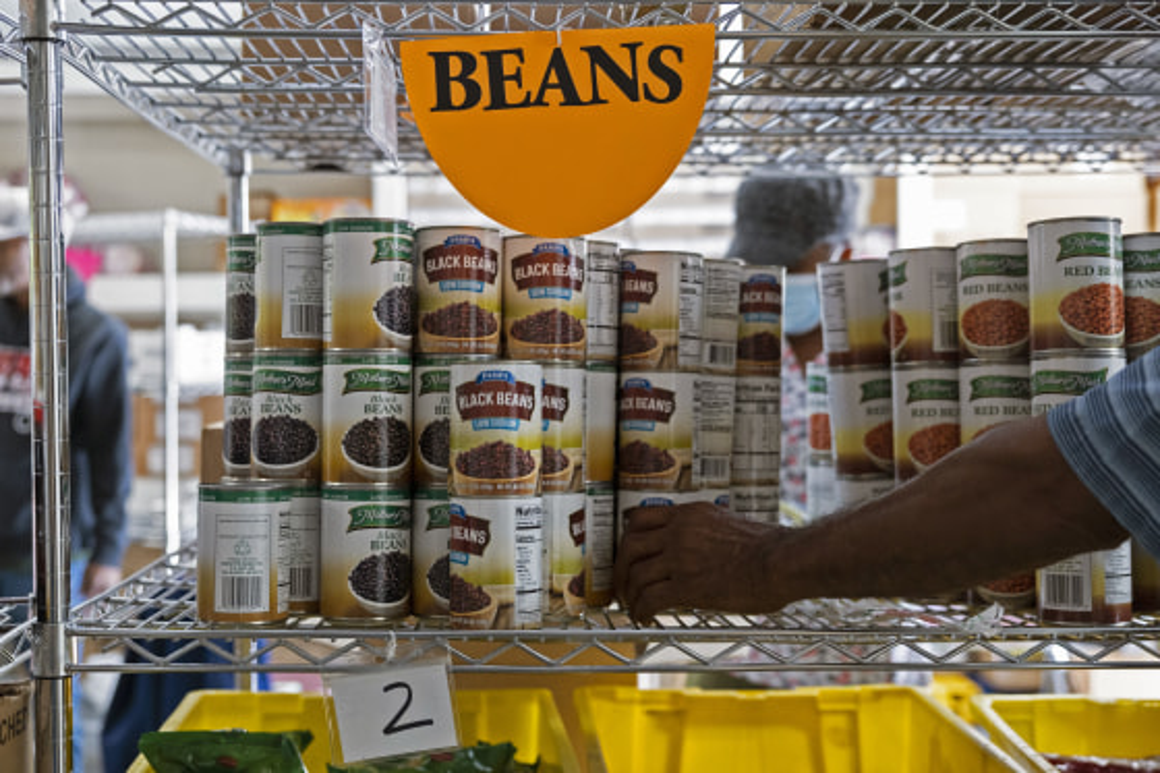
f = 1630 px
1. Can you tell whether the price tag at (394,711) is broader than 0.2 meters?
No.
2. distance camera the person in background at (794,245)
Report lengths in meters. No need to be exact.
~2.6 meters.
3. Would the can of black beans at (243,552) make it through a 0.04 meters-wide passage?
No.
